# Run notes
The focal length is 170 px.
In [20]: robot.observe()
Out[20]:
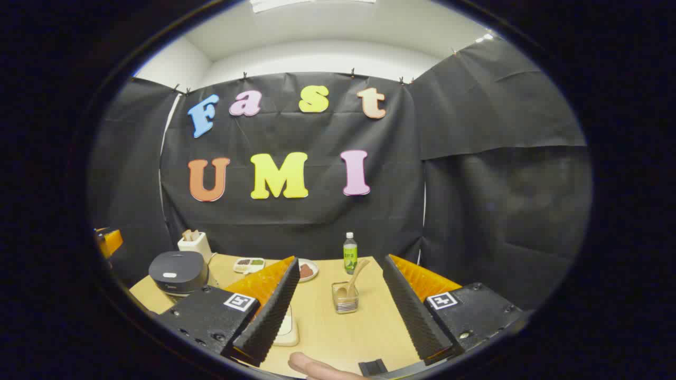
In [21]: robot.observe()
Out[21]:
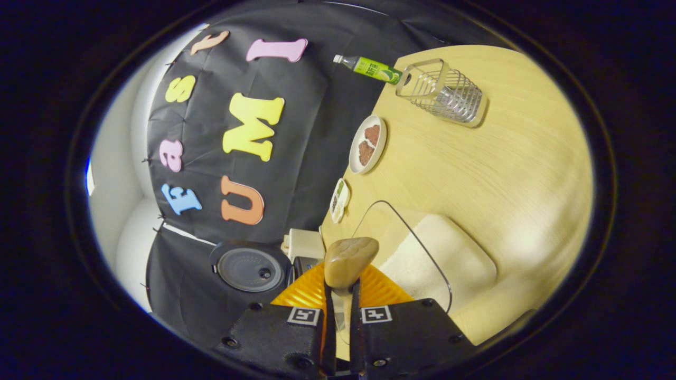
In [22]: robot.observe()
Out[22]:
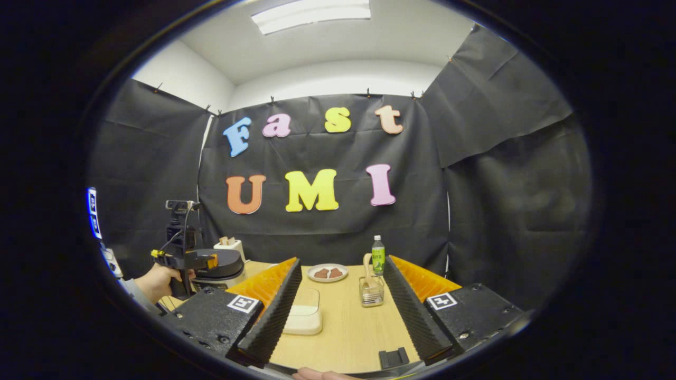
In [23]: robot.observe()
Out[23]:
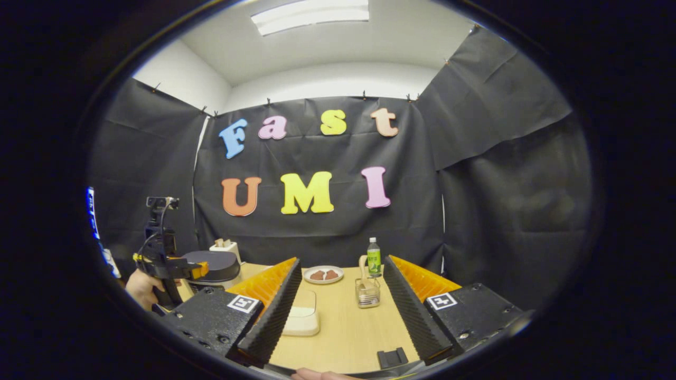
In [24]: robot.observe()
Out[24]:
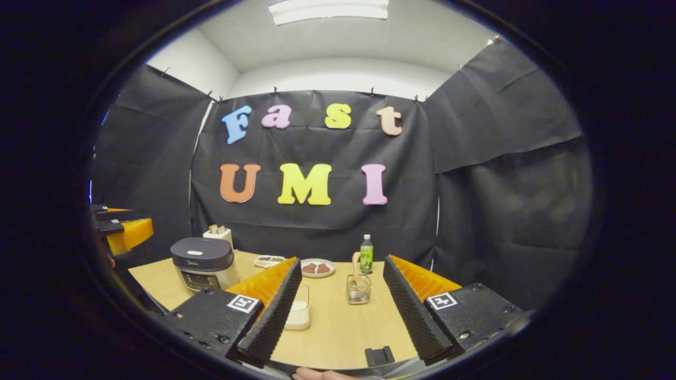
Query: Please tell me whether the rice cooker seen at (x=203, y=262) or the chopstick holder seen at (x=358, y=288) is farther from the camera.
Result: chopstick holder
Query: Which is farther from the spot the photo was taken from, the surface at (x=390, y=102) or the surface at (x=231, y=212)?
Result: surface at (x=390, y=102)
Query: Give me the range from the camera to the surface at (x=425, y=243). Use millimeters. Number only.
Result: 1014
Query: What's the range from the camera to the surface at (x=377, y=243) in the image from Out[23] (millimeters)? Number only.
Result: 1050
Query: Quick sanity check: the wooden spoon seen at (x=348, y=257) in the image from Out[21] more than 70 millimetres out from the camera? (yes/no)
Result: yes
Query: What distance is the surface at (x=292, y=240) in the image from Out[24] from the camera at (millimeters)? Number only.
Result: 1062
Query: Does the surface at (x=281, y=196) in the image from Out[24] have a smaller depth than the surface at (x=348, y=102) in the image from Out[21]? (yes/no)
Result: no
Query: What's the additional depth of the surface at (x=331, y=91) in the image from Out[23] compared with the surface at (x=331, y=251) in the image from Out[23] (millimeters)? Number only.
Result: 338
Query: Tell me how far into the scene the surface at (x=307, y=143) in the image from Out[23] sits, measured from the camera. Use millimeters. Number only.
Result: 1158
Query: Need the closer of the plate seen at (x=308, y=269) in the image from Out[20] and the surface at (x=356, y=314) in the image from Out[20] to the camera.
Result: surface at (x=356, y=314) in the image from Out[20]
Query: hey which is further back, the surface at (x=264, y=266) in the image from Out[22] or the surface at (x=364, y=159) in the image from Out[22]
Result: surface at (x=364, y=159) in the image from Out[22]
